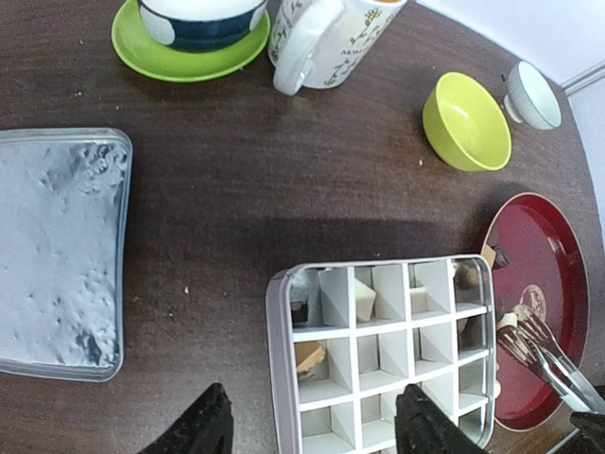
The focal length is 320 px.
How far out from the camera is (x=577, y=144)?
1.599ft

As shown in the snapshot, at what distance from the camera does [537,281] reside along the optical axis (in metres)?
0.345

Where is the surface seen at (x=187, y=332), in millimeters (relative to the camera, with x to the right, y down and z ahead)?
(-89, 70, 212)

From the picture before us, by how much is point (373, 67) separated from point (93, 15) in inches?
12.36

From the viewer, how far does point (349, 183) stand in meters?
0.277

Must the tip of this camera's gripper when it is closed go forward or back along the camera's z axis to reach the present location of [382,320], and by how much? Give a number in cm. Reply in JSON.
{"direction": "forward", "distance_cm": 13.7}

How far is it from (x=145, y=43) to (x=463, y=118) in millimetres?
349

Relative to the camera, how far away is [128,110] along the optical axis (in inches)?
8.77

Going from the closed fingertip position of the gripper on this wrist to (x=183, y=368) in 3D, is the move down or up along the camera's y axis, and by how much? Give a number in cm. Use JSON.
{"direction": "down", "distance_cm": 4.3}

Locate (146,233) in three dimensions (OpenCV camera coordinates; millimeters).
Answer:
(-122, -2, 214)

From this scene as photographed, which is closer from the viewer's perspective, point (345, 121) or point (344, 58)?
point (344, 58)

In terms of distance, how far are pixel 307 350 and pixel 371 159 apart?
180mm

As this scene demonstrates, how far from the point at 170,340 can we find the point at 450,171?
317 mm

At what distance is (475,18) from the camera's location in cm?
42.9

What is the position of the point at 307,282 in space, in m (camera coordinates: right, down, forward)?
(-0.002, 0.035, 0.240)

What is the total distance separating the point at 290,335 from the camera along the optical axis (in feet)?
0.590

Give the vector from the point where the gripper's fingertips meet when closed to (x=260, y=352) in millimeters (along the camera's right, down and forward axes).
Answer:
(-39, 34, 133)

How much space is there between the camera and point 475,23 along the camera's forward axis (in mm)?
441

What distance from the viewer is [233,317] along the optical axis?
225 millimetres

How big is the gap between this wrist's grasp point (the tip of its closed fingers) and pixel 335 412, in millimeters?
143

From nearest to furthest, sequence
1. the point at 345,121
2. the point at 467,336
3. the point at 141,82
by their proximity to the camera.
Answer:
the point at 141,82, the point at 467,336, the point at 345,121

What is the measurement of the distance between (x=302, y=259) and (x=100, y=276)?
155mm

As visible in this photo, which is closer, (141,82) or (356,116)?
(141,82)

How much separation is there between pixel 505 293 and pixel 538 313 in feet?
0.276

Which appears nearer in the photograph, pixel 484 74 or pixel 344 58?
pixel 344 58

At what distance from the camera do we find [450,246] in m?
0.304

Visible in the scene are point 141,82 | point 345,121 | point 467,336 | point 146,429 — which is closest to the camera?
point 146,429
